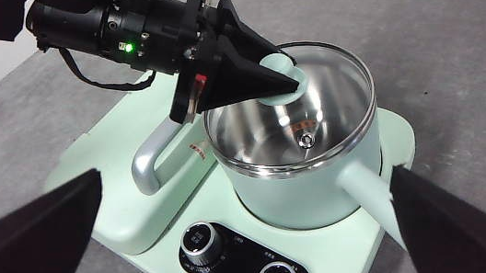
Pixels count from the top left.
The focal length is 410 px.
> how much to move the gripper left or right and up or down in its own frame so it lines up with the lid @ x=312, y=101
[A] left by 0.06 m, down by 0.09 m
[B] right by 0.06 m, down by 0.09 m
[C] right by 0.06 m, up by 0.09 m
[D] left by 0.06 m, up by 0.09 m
B
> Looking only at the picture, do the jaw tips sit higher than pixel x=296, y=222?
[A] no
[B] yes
B
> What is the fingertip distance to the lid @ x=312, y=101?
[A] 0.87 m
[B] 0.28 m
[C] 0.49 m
B
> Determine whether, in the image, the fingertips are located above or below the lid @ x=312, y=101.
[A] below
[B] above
A
